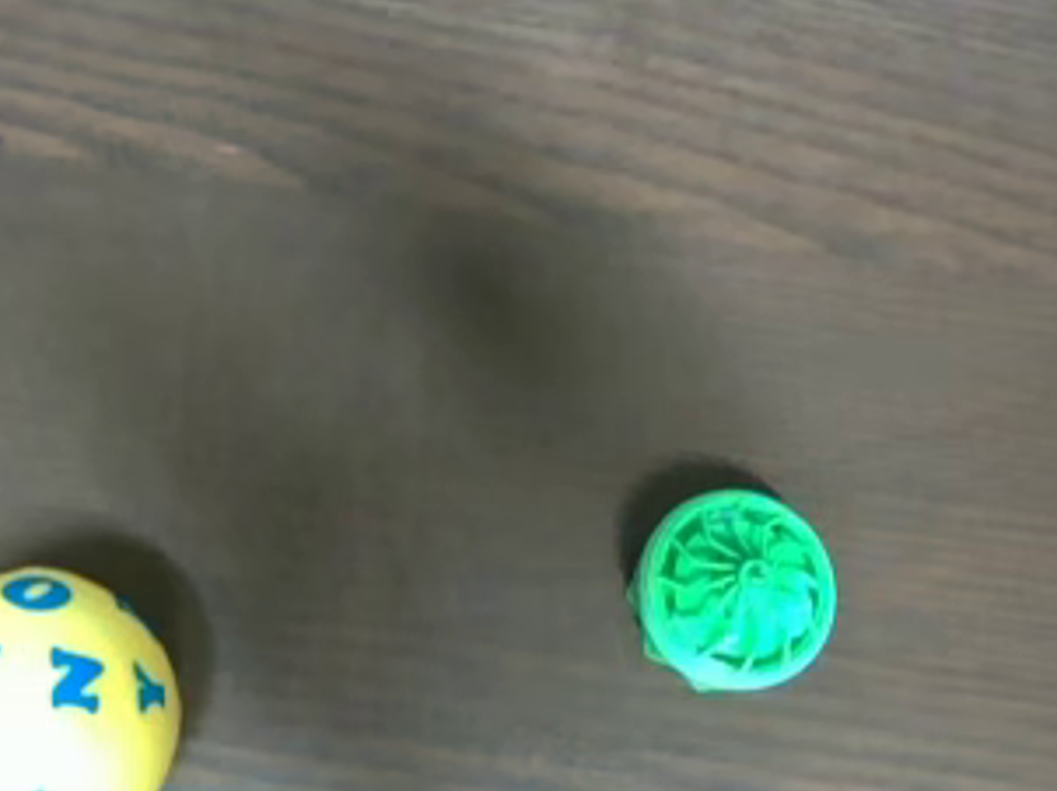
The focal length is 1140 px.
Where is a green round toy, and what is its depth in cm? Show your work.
Position in the image: (733, 589)
Opposite edges: (628, 589), (834, 589)
Size in the image = 834 - 628 = 206 px
Physical size ~ 5.3 cm
Distance = focal length * physical size / size in the image = 1140 * 5.3 / 206 = 29.3 cm
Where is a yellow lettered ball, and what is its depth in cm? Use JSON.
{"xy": [26, 722], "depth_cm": 22.8}
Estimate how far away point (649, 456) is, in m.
0.328
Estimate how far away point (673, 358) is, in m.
0.338
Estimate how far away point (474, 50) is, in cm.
36.1
